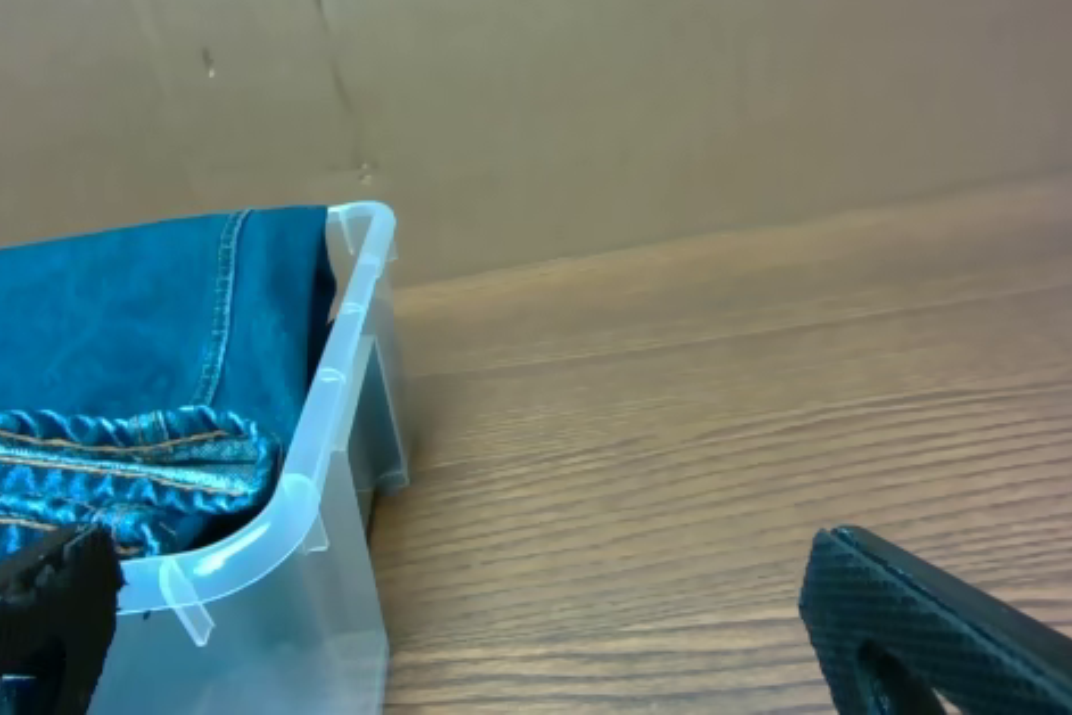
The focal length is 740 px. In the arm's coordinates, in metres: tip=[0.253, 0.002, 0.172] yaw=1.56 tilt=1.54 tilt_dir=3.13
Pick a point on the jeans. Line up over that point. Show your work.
Jeans: at (12, 385)
Spot straight below the gripper: below the image
Error right in the image: about -0.215 m
Error up in the image: about 0.204 m
Image right, in the arm's axes = (cos(yaw), sin(yaw)) = (cos(1.56), sin(1.56)) = (0.011, 1.000)
Image up, in the arm's axes = (-sin(yaw), cos(yaw)) = (-1.000, 0.011)
Move = error right * image right + error up * image up = -0.215 * (0.011, 1.000) + 0.204 * (-1.000, 0.011) = (-0.206, -0.213) m
Goal = tip + move = (0.253, 0.002) + (-0.206, -0.213) = (0.047, -0.211) m
Distance to move = sqrt((-0.206)^2 + (-0.213)^2) = 0.296 m
Lined up before moving (within 0.02 m)? 0.296 >= 0.02, so no
